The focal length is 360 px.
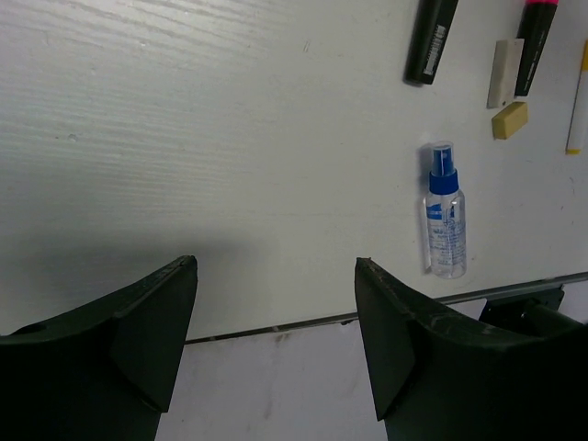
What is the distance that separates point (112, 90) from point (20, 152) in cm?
5.3

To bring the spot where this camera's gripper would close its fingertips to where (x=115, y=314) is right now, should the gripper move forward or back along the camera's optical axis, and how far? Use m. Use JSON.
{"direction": "back", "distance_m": 0.065}

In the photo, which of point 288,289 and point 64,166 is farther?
point 288,289

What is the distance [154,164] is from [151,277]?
10.5 cm

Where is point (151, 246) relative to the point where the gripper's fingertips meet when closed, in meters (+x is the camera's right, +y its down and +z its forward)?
(-0.077, -0.003, 0.067)

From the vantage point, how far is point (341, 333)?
323 millimetres

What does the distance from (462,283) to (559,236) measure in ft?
0.65

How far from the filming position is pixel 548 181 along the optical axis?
1.382 ft

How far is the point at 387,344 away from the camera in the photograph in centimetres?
9.9

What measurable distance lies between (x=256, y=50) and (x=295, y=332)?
0.21 meters

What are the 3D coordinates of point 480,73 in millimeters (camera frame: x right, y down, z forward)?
(165, -128, 305)

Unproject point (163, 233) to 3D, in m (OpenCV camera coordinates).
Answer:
(-0.075, 0.006, 0.218)

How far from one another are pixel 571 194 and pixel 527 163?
13.0 centimetres

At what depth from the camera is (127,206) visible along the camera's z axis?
0.20 meters

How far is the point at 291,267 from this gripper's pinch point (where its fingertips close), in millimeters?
127

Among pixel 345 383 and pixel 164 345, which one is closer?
pixel 164 345

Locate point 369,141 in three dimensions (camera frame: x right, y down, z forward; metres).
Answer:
(0.062, -0.062, 0.271)

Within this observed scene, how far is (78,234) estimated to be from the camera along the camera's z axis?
195 millimetres

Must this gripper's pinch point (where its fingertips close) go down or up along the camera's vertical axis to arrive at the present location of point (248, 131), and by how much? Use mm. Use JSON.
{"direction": "up", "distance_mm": 74}

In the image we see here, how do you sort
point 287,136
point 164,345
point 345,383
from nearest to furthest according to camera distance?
point 164,345 < point 287,136 < point 345,383

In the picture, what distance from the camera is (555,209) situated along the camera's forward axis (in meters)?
0.45

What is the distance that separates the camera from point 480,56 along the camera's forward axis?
0.976 ft

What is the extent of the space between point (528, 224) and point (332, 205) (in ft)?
0.99

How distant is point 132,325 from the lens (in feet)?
0.30

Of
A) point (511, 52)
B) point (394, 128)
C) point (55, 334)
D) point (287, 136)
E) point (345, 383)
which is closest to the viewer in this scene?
point (55, 334)

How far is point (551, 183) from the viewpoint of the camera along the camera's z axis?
42.7cm
